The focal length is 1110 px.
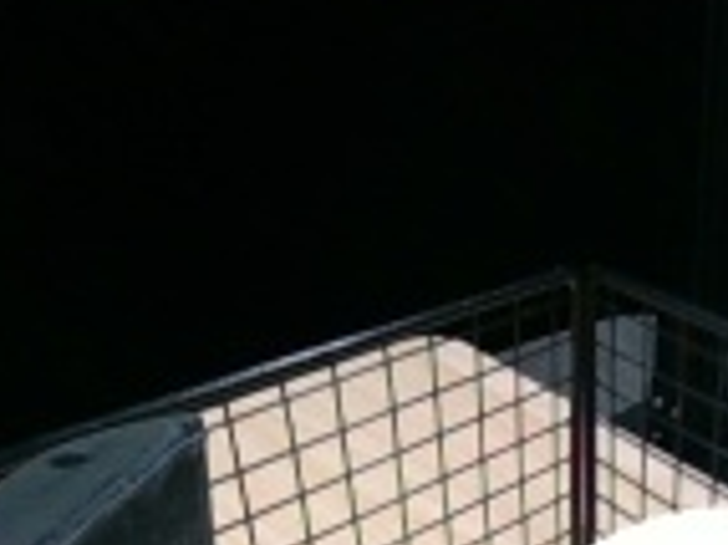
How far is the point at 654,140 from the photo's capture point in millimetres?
1573

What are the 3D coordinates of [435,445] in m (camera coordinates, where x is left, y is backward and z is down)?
(-0.034, -0.519, 0.081)

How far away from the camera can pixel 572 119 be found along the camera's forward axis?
4.932ft

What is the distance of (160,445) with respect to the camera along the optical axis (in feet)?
0.285

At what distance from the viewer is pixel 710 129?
4.790ft

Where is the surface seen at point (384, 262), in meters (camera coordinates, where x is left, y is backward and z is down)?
(-0.032, -1.423, -0.011)

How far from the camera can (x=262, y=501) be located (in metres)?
0.492

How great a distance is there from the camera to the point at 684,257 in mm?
1543

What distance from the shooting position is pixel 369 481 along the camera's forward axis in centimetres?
49.7

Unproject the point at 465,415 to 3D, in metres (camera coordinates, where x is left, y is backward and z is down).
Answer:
(-0.050, -0.541, 0.069)

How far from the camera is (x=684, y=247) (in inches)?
60.67

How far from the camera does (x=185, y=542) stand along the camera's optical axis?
0.289 feet
